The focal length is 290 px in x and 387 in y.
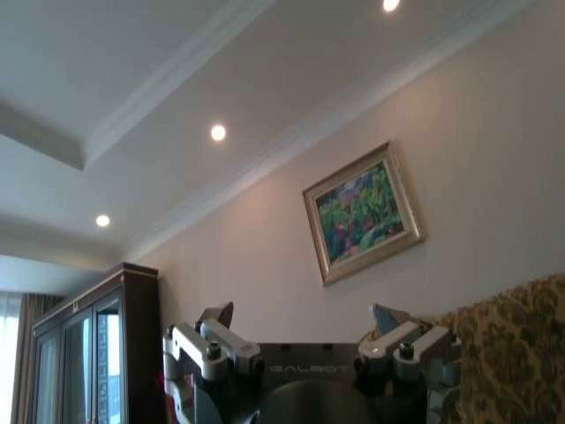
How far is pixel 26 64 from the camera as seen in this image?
1.767 meters

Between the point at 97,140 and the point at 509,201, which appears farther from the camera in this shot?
the point at 97,140

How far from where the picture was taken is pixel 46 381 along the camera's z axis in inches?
120.21

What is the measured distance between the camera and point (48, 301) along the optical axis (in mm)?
3674

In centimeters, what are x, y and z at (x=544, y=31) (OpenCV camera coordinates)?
(177.0, -94.7, 196.1)

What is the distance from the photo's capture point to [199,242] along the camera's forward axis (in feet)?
9.802

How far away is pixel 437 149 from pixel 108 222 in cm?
320.9

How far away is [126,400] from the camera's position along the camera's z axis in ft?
7.942

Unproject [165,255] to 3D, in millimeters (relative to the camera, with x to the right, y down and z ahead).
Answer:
(-1332, 329, 3172)

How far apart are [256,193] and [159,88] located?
3.579ft

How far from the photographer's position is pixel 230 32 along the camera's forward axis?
6.182 feet

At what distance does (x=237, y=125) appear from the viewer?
8.123ft

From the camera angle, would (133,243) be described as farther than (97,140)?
Yes

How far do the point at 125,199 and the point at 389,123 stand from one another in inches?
99.58

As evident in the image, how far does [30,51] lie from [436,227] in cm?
274.7

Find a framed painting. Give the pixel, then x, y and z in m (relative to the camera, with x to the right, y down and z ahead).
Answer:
(362, 213), at (0.609, -0.017, 2.279)

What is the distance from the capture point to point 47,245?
2.939 m

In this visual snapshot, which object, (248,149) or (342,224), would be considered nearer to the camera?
(342,224)
